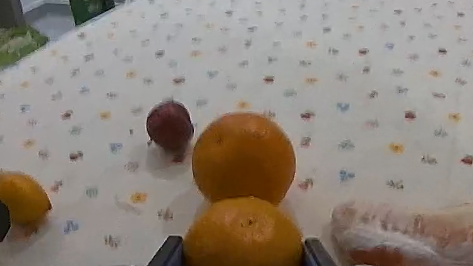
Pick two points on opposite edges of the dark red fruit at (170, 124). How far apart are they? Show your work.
Actual size ≈ 2.2 cm
Endpoints: (156, 143), (185, 108)
Size in the image = √((185 - 156)² + (143 - 108)²) = 45 px
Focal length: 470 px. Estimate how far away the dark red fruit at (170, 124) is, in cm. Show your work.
Depth = focal length × actual size / size in the image = 470 × 2.2 / 45 = 23.0 cm
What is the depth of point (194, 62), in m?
0.316
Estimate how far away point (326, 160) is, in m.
0.221
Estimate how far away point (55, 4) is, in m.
2.533
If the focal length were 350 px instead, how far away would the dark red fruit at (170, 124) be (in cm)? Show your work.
Depth = focal length × actual size / size in the image = 350 × 2.2 / 45 = 17.1 cm
